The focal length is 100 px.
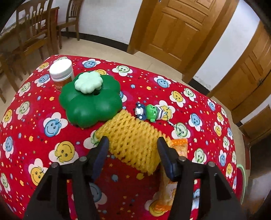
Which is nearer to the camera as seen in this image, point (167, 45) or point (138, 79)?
point (138, 79)

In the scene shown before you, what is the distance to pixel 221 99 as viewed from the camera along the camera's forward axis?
1.345 metres

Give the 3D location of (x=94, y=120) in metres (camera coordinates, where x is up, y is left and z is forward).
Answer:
(-0.011, 0.049, 0.122)

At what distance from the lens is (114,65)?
0.204 meters

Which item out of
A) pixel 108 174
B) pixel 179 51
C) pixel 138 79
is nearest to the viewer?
pixel 108 174

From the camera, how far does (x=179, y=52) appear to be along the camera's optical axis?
3.924ft

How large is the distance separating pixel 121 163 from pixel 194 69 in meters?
1.403

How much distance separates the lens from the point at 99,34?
3.981 ft

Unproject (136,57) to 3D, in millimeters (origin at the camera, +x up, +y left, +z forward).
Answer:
(756, -30, 1315)

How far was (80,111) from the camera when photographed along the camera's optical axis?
11.3 centimetres

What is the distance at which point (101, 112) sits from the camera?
12.3cm

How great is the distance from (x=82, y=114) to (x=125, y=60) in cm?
129.3

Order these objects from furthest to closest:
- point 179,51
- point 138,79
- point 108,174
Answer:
point 179,51, point 138,79, point 108,174

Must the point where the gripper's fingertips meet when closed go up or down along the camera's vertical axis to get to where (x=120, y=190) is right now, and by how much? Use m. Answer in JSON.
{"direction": "down", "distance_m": 0.056}

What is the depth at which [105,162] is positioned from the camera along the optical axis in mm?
110

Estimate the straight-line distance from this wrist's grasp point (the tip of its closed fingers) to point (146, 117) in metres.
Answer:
0.036

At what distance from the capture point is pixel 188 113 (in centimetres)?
18.5

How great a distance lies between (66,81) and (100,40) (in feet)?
5.379

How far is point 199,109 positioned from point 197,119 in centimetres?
3.2

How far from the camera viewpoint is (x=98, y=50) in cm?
122.1

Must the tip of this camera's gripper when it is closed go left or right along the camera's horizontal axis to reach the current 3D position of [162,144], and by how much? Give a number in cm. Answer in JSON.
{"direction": "right", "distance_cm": 2.8}

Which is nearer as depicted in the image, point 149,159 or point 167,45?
point 149,159

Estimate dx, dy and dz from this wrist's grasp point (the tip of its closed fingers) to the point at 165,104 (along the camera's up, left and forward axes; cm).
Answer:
(4.8, -5.5, 4.8)

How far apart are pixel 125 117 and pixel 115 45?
156.0 centimetres

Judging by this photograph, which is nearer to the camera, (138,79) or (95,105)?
(95,105)

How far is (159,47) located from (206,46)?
68.3 centimetres

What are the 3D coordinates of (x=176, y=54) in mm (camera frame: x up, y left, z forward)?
(819, -601, 1236)
